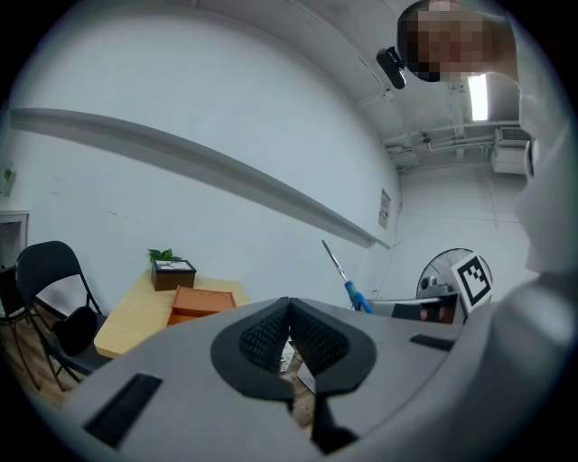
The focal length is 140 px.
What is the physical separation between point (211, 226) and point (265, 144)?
64.3 cm

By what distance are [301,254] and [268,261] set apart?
0.32 meters

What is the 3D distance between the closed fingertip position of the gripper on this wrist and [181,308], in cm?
52.3

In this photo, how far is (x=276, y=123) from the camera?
83.9 cm

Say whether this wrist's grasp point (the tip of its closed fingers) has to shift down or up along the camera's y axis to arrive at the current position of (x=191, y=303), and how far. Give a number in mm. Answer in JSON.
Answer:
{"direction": "down", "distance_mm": 227}

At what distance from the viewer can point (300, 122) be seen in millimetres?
953

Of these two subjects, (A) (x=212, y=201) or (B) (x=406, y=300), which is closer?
(B) (x=406, y=300)

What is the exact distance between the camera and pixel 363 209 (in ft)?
5.04

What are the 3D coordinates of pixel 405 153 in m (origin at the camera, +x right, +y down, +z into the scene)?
(2.236, -1.501, 1.978)

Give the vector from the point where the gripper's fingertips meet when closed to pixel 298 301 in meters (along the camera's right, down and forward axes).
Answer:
(-0.001, 0.006, -0.005)

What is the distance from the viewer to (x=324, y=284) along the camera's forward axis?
1.44 meters

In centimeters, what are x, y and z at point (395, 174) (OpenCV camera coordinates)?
(219.5, -117.7, 232.6)

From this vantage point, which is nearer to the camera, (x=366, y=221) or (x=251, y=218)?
(x=251, y=218)

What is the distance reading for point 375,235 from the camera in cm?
177.2

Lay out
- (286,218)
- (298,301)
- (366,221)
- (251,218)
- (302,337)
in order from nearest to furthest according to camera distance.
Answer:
(302,337), (298,301), (251,218), (286,218), (366,221)

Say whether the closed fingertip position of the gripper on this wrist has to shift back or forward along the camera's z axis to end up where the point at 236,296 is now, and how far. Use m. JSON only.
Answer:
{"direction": "forward", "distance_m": 0.605}

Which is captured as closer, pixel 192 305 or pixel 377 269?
pixel 192 305

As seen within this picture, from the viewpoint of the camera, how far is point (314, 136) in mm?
1045

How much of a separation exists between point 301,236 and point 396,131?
2464 millimetres

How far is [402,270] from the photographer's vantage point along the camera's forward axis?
2.03 m

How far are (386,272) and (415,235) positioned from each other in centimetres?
91.9

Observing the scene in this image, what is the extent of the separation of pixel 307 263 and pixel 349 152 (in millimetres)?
1302

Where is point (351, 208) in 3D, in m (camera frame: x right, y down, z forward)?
(0.660, -0.234, 1.383)

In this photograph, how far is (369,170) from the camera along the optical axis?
163.3 centimetres

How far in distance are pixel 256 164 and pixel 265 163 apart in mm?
64

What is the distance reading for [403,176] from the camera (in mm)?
2511

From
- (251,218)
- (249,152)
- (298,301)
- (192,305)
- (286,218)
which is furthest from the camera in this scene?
(286,218)
